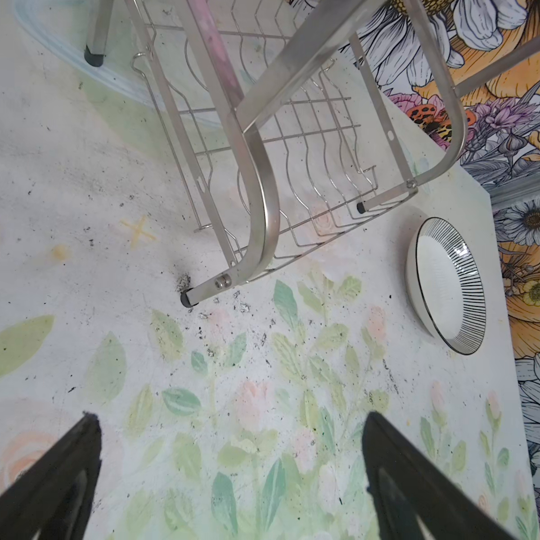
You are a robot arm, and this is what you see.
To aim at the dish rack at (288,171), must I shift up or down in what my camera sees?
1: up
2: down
1
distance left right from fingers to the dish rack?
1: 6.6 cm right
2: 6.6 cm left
1
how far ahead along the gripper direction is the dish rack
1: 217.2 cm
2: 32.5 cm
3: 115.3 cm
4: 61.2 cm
2
